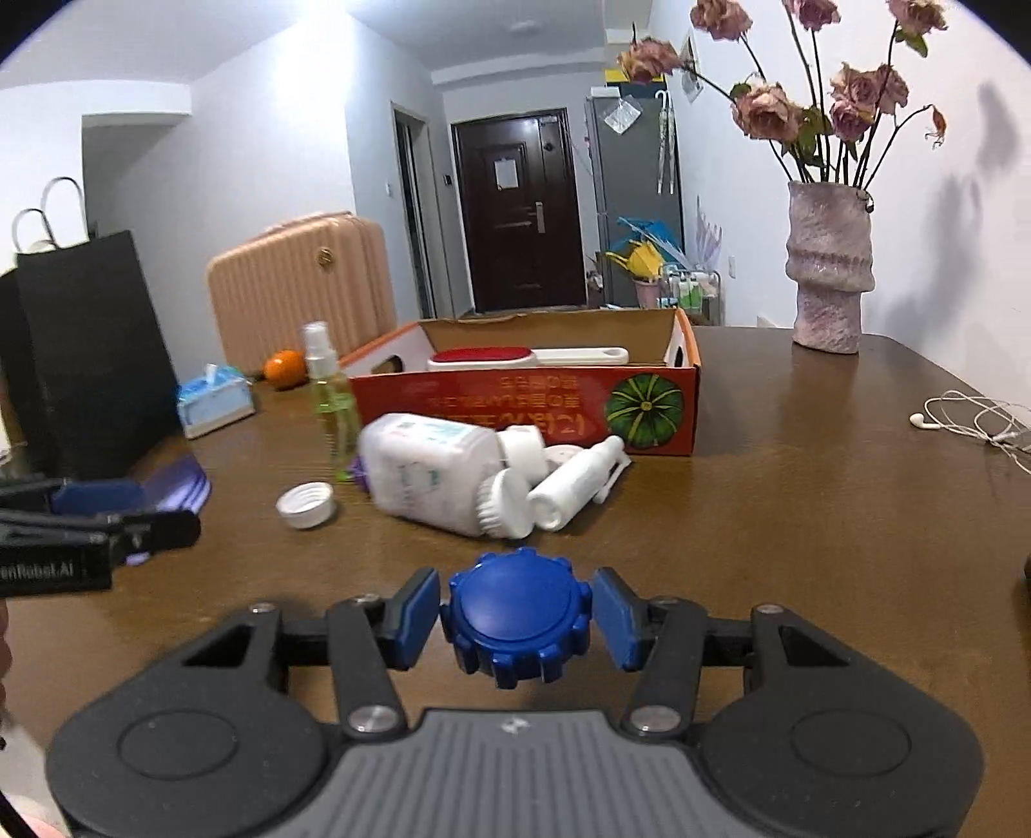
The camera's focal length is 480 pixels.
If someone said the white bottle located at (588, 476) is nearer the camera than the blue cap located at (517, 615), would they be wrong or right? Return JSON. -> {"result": "wrong"}
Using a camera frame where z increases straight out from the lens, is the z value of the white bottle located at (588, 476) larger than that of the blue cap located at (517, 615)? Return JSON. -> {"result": "yes"}
